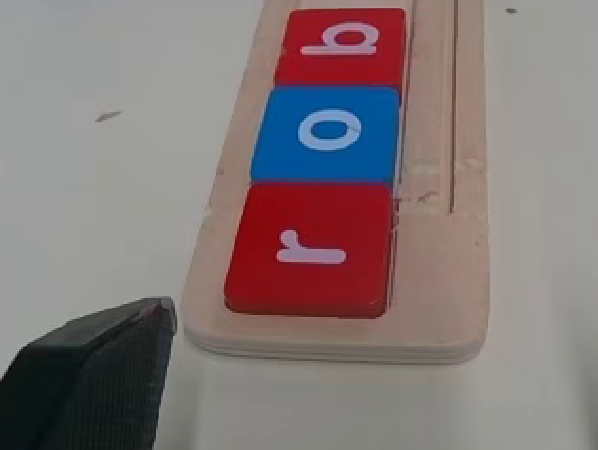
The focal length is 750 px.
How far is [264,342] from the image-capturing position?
5.78 inches

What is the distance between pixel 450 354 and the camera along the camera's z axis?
5.52 inches

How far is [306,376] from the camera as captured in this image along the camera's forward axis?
0.146 m

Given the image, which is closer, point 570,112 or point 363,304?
point 363,304

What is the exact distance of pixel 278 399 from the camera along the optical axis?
0.470 ft

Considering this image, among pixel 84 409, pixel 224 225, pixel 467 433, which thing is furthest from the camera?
pixel 224 225

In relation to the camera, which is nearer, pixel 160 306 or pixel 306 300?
pixel 160 306

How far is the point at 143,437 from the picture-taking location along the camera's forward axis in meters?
0.094

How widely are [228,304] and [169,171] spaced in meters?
0.050

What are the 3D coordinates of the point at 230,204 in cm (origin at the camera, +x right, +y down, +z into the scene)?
(-1.5, -0.5, 17.0)

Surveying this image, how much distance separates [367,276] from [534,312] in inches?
1.37

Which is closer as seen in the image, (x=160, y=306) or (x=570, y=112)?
(x=160, y=306)

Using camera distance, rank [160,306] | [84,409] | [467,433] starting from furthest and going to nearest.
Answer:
[467,433]
[160,306]
[84,409]

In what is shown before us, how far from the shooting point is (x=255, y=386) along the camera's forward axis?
14.6 cm

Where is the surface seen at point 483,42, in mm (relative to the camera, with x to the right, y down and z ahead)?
(50, -49, 202)

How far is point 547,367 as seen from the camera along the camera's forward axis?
139 mm

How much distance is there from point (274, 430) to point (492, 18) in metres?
0.136

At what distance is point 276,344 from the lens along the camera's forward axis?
5.77 inches

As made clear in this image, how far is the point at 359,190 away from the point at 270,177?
0.80 inches

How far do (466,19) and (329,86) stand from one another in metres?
0.052

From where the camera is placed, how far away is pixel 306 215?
157 mm

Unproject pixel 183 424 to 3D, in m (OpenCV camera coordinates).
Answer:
(-0.022, 0.038, 0.144)

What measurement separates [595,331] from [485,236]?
3.0 centimetres
